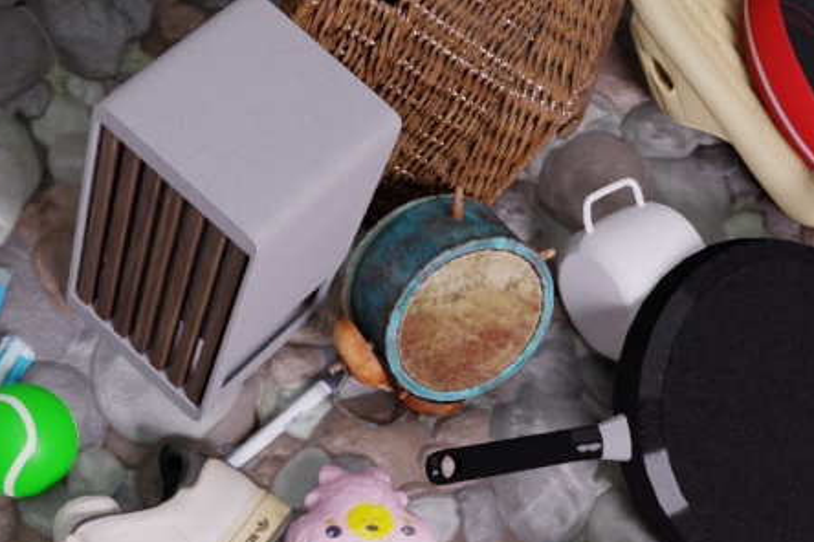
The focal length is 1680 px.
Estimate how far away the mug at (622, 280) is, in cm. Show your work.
Opposite edges: (682, 214), (584, 340)
Physical span ≈ 10.5 cm
Span in pixels = √((682 - 584)² + (340 - 214)²) = 160 px
Depth = focal length × physical span / span in pixels = 1680 × 10.5 / 160 = 110.2 cm
